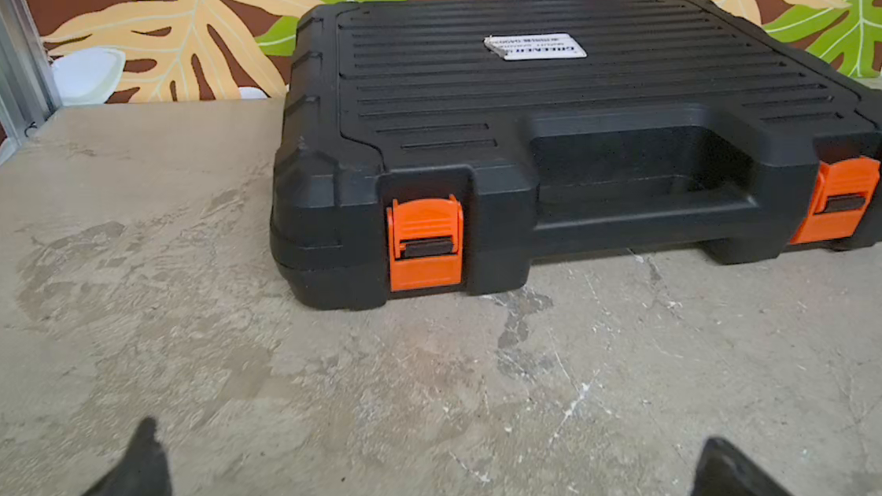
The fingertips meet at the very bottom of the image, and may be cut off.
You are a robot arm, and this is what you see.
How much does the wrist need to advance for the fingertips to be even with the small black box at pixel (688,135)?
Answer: 8.4 inches
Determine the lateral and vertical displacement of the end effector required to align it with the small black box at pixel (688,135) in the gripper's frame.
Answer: 5.5 inches right and 1.1 inches down
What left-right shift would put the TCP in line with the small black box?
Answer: 5.5 inches right
